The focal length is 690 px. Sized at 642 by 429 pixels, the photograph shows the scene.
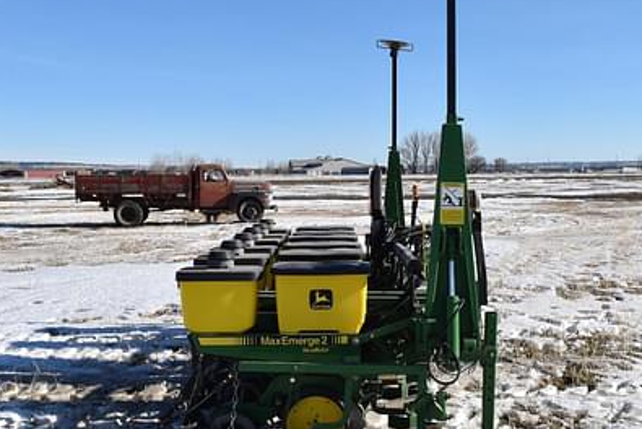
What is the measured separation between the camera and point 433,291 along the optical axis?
4124 millimetres

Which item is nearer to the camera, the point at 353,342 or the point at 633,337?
the point at 353,342

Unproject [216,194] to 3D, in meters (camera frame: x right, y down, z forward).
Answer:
(-3.46, -0.67, 23.31)

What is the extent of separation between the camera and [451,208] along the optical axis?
408cm

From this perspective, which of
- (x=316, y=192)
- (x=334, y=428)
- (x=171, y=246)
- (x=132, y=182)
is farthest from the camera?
(x=316, y=192)

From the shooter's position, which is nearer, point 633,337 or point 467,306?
point 467,306

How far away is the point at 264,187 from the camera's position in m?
24.2

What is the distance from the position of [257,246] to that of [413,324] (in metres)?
1.47

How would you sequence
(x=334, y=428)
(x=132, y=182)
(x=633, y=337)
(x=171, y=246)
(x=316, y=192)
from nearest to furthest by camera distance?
1. (x=334, y=428)
2. (x=633, y=337)
3. (x=171, y=246)
4. (x=132, y=182)
5. (x=316, y=192)

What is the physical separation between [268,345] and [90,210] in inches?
1147

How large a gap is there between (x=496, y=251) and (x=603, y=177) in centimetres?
7000

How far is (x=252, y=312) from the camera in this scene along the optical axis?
13.6 feet

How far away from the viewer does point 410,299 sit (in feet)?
14.5

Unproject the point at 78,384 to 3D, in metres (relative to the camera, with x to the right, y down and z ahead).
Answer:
(-1.98, 1.40, 5.78)

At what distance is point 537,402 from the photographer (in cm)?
519

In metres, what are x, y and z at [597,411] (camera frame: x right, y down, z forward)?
(2.02, 1.45, 4.95)

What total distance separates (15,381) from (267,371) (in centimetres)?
283

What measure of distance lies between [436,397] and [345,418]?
60 centimetres

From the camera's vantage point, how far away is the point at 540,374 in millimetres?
5906

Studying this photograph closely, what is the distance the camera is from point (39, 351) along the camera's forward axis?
678cm

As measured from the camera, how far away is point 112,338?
7268 millimetres

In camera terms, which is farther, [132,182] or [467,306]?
[132,182]

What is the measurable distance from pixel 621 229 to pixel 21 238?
54.2 ft
